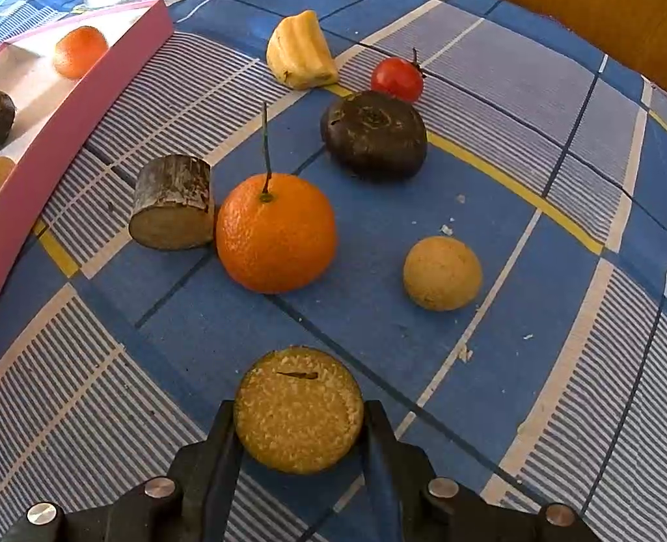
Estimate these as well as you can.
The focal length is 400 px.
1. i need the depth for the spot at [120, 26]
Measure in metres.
In camera coordinates, the spot at [120, 26] has a depth of 0.217 metres.
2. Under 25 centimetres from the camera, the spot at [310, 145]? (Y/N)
Y.
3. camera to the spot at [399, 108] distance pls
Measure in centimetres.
Looking through the camera, the spot at [399, 108] is about 15.8 centimetres away.
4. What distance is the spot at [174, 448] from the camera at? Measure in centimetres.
Measured from the camera, the spot at [174, 448] is 11.5 centimetres away.
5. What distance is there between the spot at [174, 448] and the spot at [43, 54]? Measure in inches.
The vector from the spot at [174, 448] to the spot at [43, 54] has a length of 13.3 inches.
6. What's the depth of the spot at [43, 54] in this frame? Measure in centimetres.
The camera is separated from the spot at [43, 54] by 23.8 centimetres.
